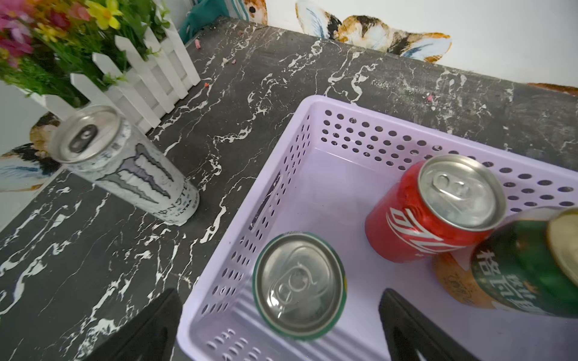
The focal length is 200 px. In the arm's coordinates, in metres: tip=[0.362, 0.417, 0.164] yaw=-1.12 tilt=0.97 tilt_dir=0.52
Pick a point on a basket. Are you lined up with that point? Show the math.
Basket: at (360, 137)
Where the gripper would land, going straight down: (286, 299)
Offset right in the image ≈ 0.088 m
Offset up in the image ≈ 0.168 m
Image right, in the arm's axes = (cos(yaw), sin(yaw)) = (cos(-1.12), sin(-1.12)) = (0.436, -0.900)
Image up, in the arm's axes = (-sin(yaw), cos(yaw)) = (0.900, 0.436)
Move = offset right × image right + offset up × image up = 0.088 × (0.436, -0.900) + 0.168 × (0.900, 0.436) = (0.190, -0.006) m
New position = tip + move = (0.362, 0.417) + (0.190, -0.006) = (0.552, 0.411) m
Length of the move = √(0.190² + (-0.006)²) = 0.190 m
Lined up (within 0.02 m)? 0.190 ≥ 0.02, so no
